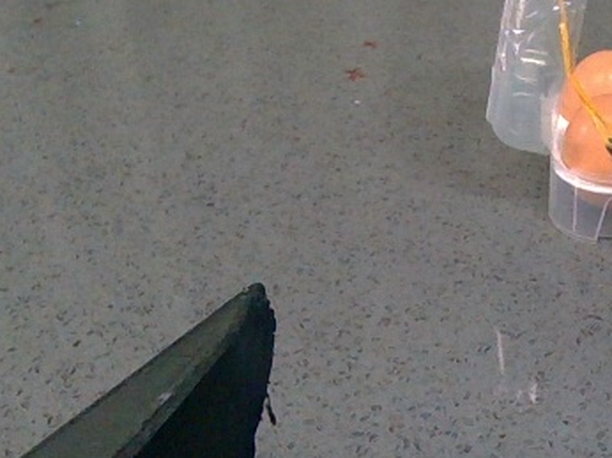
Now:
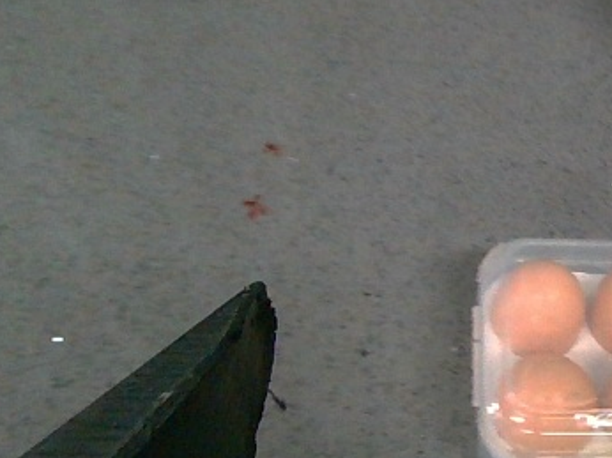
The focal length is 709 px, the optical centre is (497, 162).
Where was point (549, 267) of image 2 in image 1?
[607, 52]
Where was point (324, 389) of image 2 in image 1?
[412, 171]
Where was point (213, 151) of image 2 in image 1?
[321, 45]
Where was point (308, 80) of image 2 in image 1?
[401, 11]
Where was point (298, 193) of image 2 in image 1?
[391, 68]
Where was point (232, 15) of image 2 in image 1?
out of view
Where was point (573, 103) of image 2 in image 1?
out of view
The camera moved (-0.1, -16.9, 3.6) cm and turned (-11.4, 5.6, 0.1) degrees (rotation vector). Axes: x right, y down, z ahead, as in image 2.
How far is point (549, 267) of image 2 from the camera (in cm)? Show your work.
Same point in image 1: (607, 52)
Lens distortion: small
With the camera's turn undone = (607, 52) rotated by (11.4, -5.6, -0.1) degrees = (540, -97)
Shift in y = -97 - 267 = -364 px
Pixels from centre = -97 - 162 = -259 px
Depth = (focal length · move down - pixels from centre · move ahead) / shift = (709 · (-16.9) - (-259) · 3.6) / (-364) = (-11982.1 - (-932.4)) / (-364) = -11049.7 / (-364) = 30.4 cm
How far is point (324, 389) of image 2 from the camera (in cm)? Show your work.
Same point in image 1: (412, 171)
Lens distortion: small
With the camera's turn undone = (412, 171) rotated by (11.4, -5.6, -0.1) degrees = (338, 27)
Shift in y = 27 - 389 = -362 px
Pixels from centre = 27 - 162 = -135 px
Depth = (focal length · move down - pixels from centre · move ahead) / shift = (709 · (-16.9) - (-135) · 3.6) / (-362) = (-11982.1 - (-486)) / (-362) = -11496.1 / (-362) = 31.8 cm
